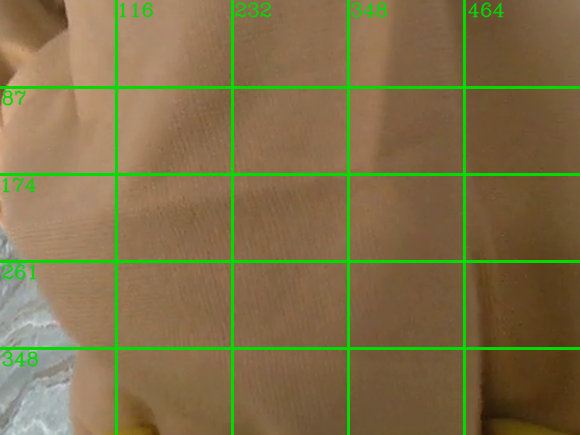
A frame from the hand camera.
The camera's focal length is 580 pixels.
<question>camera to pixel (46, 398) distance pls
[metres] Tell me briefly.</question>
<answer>Roughly 0.327 m.</answer>
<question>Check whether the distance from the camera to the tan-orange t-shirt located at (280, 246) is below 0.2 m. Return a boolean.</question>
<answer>true</answer>
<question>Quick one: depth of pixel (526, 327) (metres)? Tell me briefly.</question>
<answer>0.084 m or so.</answer>
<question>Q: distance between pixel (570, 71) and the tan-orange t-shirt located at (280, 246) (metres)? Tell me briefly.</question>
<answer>Looks like 0.052 m.</answer>
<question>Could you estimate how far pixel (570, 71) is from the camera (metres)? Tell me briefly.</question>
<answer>The depth is 0.085 m.</answer>
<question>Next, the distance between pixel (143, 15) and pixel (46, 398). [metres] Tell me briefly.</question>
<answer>Straight line: 0.300 m.</answer>
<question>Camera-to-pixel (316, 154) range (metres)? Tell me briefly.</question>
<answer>Around 0.072 m.</answer>
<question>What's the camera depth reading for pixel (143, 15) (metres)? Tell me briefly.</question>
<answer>Roughly 0.083 m from the viewpoint.</answer>
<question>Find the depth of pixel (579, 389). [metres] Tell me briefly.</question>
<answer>That's 0.081 m.</answer>
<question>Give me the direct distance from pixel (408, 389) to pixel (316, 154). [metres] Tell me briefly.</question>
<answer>Looks like 0.032 m.</answer>
